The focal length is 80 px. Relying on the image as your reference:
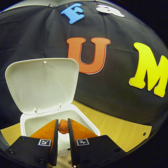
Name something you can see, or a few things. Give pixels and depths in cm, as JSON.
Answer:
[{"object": "paper", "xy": [63, 126], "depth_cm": 10.7}]

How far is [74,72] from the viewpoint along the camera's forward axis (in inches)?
8.99

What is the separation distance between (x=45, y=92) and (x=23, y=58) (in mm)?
598

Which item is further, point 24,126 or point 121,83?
point 121,83

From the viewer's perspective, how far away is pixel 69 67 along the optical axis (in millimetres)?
209

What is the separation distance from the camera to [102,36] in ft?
1.292

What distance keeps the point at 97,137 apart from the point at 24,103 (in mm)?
217

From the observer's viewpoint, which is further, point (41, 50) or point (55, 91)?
point (41, 50)

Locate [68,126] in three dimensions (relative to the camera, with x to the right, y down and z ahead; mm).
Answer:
(-22, 84, 109)

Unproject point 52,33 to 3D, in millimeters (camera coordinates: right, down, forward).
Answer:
(-259, -587, 532)

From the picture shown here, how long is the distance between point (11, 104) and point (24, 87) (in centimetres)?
85.1

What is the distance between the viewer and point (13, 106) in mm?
576

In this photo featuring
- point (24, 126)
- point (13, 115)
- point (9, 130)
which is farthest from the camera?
point (13, 115)

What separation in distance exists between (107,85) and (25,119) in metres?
0.499

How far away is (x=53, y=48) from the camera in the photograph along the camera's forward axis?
594 mm

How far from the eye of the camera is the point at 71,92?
26.1 centimetres

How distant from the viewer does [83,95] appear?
0.631 meters

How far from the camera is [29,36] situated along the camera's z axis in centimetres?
44.2
